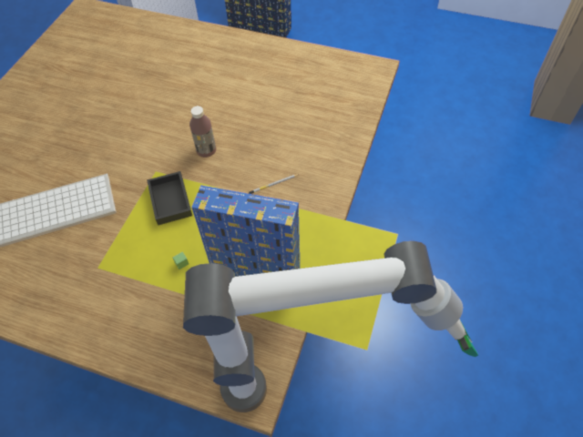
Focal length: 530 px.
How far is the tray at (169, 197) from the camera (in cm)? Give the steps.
Actual span ≈ 9.1 cm
Opposite edges: (151, 202), (186, 193)
Apparent span = sqrt((186 - 151)^2 + (202 - 193)^2) = 36 px
Depth = focal length * actual span / apparent span = 530 * 9.1 / 36 = 134.0 cm
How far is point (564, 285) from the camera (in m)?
1.940
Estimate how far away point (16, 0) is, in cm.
300.4
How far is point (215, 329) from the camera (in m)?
0.740
